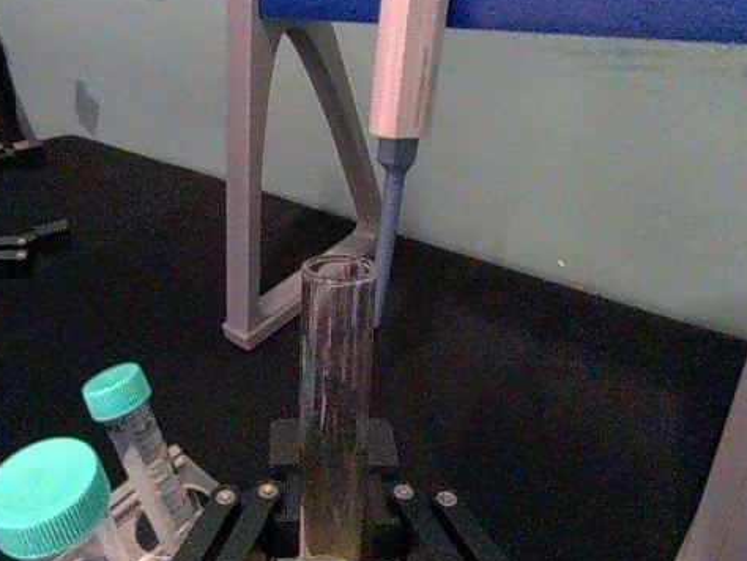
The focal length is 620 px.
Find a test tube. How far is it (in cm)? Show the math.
Location: (322, 500)
Edges: (299, 408), (367, 409)
Apparent size = sqrt((367 - 299)^2 + (409 - 408)^2) = 68 px
Real size ≈ 1.5 cm
Distance = focal length * real size / apparent size = 620 * 1.5 / 68 = 13.7 cm
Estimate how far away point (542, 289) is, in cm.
42.6
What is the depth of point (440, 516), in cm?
13.2
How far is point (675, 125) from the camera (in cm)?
34.0
